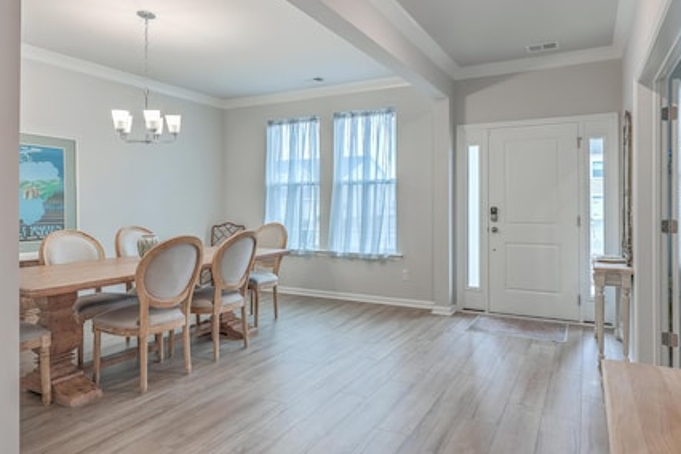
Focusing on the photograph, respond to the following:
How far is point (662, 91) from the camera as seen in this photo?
8.27 ft

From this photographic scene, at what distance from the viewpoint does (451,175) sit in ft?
15.4

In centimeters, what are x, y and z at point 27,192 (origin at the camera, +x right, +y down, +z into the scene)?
(-290, -34, 454)

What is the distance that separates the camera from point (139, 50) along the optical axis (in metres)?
4.52

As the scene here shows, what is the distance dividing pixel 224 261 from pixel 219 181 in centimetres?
329

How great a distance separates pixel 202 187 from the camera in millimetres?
6404

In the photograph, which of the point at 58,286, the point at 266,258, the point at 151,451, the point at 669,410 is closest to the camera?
the point at 669,410

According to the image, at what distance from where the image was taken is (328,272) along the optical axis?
18.9 feet

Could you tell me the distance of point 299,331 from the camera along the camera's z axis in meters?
4.36

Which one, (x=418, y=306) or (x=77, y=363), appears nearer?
(x=77, y=363)

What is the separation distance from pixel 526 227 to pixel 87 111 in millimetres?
4803

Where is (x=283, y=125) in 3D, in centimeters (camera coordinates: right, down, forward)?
(-73, -138, 604)

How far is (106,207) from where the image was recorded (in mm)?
5229

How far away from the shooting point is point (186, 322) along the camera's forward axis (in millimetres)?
3361

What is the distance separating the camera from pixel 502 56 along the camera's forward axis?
422cm

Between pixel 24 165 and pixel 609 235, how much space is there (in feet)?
18.2

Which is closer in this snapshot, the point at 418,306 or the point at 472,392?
the point at 472,392

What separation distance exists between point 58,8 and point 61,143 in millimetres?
1599

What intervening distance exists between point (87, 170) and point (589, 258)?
5.25 m

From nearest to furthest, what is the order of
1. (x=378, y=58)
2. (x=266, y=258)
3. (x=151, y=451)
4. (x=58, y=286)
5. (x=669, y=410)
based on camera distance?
(x=669, y=410), (x=151, y=451), (x=58, y=286), (x=378, y=58), (x=266, y=258)

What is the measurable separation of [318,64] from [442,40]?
4.81ft

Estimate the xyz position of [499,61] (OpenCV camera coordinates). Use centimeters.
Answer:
(166, -172, 437)
